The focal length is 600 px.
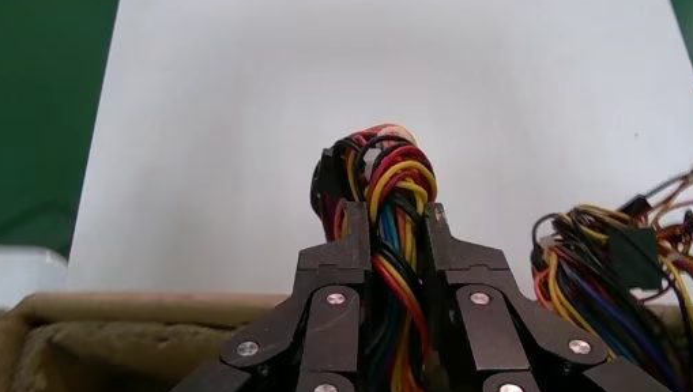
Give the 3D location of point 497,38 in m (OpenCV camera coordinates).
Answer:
(0.158, -0.164, 0.624)

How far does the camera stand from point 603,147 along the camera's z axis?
1.841 feet

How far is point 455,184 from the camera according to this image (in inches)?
21.11

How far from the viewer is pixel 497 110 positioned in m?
0.580

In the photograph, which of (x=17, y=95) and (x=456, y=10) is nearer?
(x=456, y=10)

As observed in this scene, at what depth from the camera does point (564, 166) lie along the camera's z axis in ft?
1.804

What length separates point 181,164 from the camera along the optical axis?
0.542m

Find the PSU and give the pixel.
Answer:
(403, 253)

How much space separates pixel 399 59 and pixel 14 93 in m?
1.190

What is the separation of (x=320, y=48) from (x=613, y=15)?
0.320 metres

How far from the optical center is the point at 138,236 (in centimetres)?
50.8

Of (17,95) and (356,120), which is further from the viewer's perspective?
(17,95)

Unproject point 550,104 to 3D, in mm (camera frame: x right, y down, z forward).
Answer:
(201, -90, 586)

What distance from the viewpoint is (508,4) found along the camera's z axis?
0.647 metres

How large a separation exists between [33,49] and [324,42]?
1.176m

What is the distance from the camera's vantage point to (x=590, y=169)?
1.797 feet

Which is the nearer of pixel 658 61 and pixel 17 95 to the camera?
pixel 658 61

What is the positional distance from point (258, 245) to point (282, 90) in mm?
166
